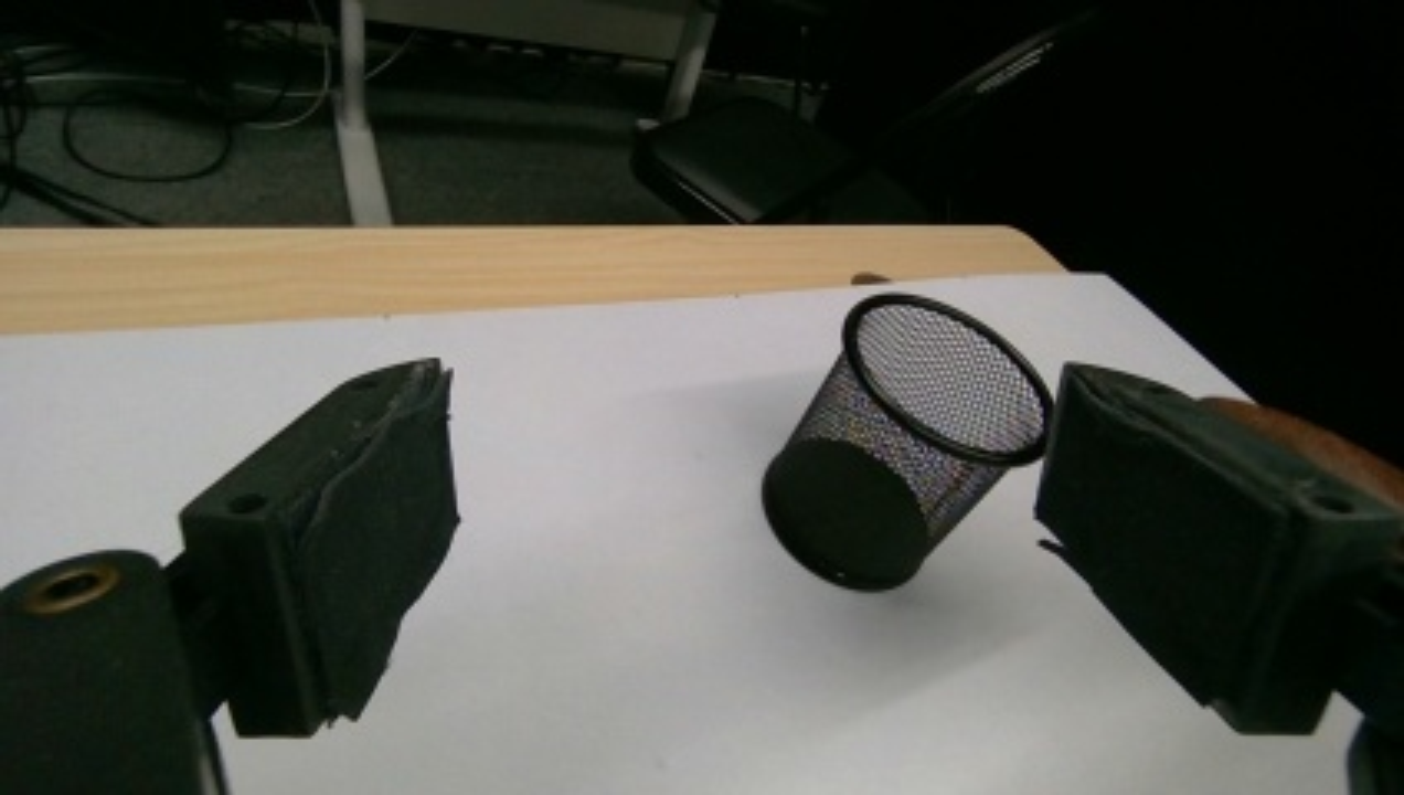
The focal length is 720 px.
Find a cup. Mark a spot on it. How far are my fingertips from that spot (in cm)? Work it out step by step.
Where the fingertips would meet: pixel (765, 410), depth: about 11.2 cm
Cup: pixel (908, 442), depth: about 25.6 cm
Ahead = object depth - fingertip depth = 25.6 - 11.2 = 14.4 cm
Right of the fingertips: about 6.4 cm
Down from the fingertips: about 1.4 cm
Straight-line distance = sqrt(ahead^2 + right^2 + down^2) = sqrt(14.4^2 + 6.4^2 + 1.4^2) = 15.8 cm
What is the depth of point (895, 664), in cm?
29.6
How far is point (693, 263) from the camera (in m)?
0.490
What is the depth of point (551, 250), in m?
0.451
